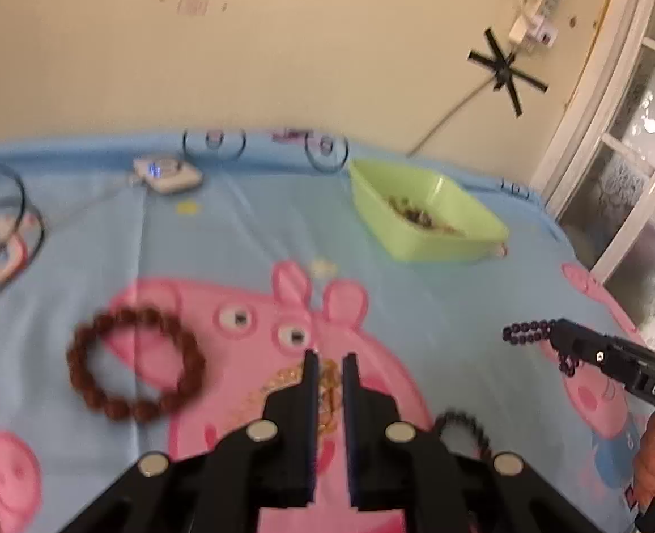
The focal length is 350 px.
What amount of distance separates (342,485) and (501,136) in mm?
669

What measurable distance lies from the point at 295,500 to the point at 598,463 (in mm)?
346

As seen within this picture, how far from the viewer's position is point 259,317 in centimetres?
26.1

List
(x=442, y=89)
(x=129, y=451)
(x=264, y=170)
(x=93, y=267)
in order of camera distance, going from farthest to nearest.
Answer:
1. (x=442, y=89)
2. (x=264, y=170)
3. (x=93, y=267)
4. (x=129, y=451)

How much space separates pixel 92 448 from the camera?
0.480ft

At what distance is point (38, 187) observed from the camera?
29.8 cm

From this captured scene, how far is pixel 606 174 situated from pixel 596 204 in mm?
75

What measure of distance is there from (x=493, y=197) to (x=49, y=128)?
2.418 ft

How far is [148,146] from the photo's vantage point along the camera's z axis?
0.38 meters

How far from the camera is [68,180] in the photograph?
12.68 inches

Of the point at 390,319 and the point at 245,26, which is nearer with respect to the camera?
the point at 390,319

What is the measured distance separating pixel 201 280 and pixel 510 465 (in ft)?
0.85

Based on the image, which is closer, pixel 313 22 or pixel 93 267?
pixel 93 267

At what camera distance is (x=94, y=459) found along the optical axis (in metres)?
0.14

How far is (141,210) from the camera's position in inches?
12.61

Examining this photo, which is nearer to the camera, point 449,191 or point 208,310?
point 208,310

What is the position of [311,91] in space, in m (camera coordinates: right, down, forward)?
(-0.022, -0.242, 0.441)

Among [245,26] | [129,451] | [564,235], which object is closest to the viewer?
[129,451]

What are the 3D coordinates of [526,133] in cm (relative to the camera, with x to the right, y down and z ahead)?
(42.1, -28.7, 61.7)

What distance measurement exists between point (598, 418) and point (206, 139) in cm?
56.1

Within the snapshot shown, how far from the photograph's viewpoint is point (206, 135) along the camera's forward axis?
1.313ft

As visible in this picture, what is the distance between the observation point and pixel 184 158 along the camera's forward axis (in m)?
0.40

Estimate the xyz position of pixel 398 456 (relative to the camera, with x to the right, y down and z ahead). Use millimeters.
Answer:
(15, 41, 67)
